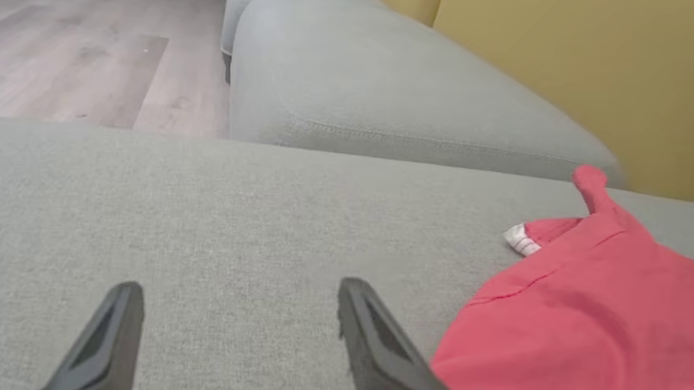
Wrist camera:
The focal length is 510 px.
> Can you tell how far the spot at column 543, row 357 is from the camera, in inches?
Approx. 9.6 in
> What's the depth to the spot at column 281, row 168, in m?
Approx. 0.435 m
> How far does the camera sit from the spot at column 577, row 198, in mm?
Approx. 530 mm
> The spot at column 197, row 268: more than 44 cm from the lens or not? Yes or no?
No
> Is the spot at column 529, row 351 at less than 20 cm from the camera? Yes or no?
No
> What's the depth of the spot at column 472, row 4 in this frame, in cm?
Approx. 154.3 cm
